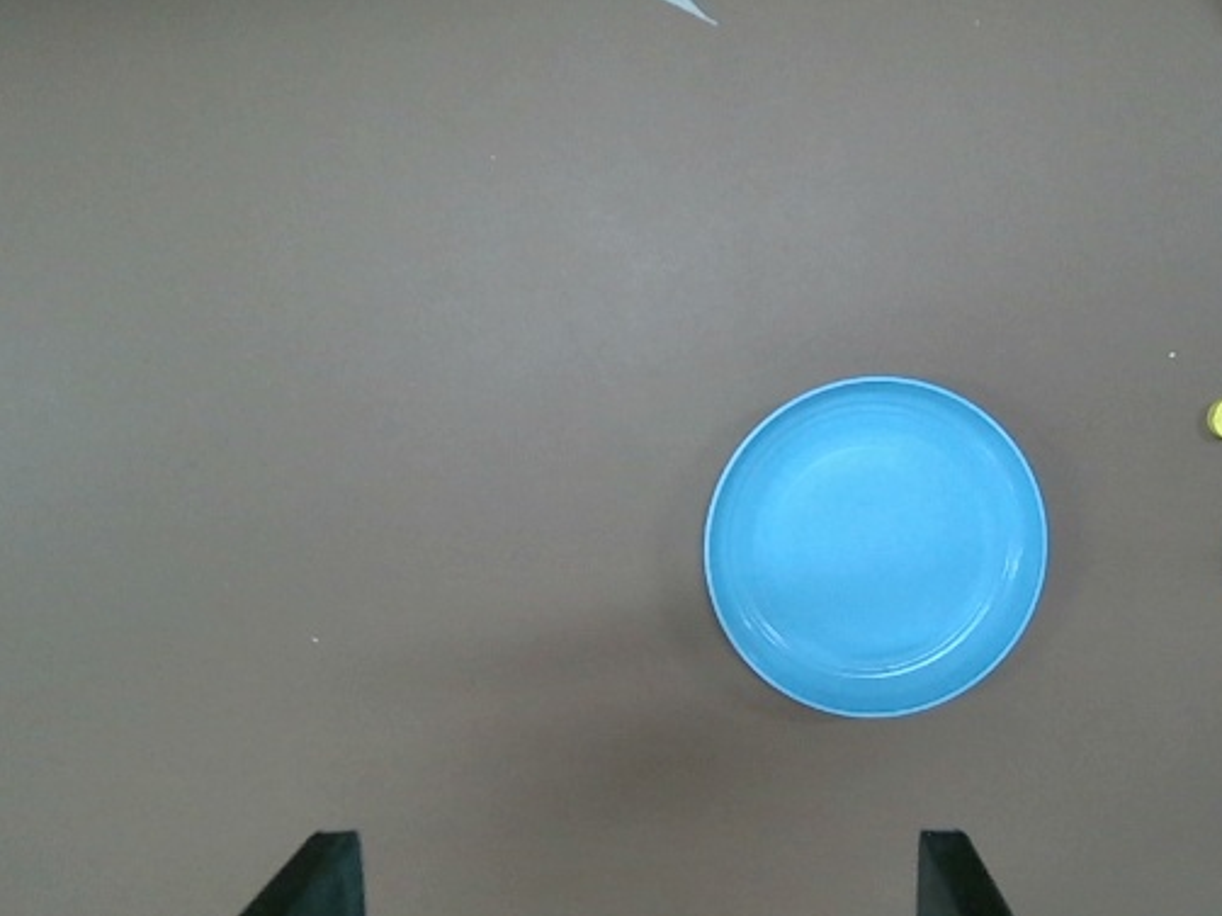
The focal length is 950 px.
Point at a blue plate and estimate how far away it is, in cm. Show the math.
Pixel: (875, 523)
Opposite edges: (705, 546), (1045, 546)
Apparent size = 1045 - 705 = 340 px
Actual size ≈ 19.5 cm
Depth = focal length * actual size / apparent size = 950 * 19.5 / 340 = 54.5 cm
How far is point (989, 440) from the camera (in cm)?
53.7
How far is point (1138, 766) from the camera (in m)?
0.577
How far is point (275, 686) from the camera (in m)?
0.564
